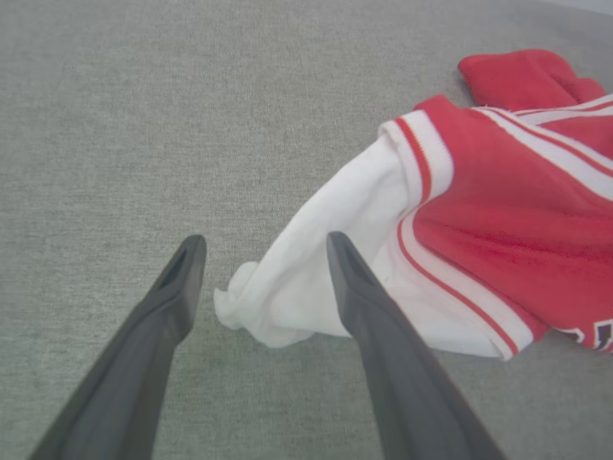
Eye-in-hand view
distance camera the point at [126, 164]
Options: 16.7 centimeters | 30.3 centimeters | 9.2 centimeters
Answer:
16.7 centimeters
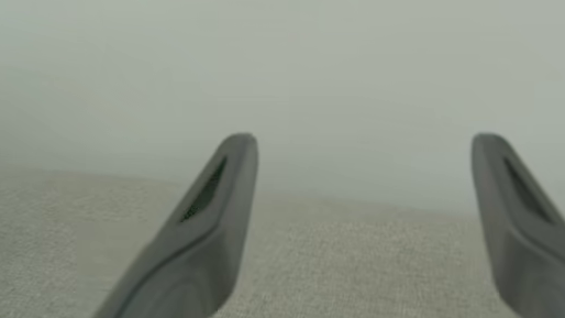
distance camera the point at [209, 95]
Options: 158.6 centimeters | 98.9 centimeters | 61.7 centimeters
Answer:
61.7 centimeters
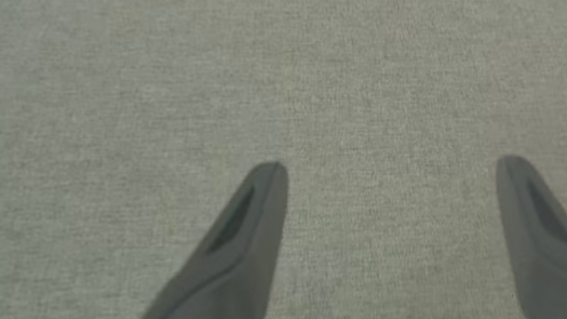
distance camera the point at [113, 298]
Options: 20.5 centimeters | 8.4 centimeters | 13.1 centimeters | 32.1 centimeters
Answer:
20.5 centimeters
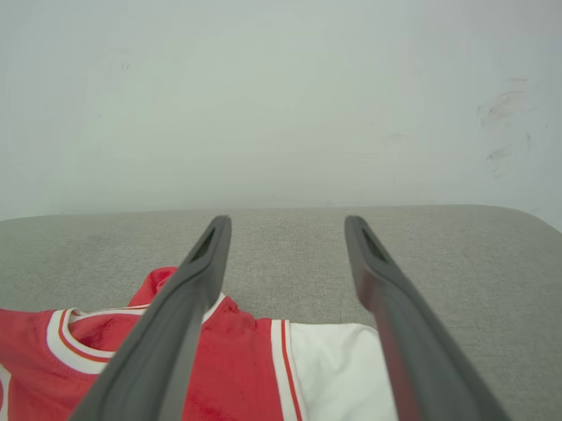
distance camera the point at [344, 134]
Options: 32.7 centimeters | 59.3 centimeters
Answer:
59.3 centimeters
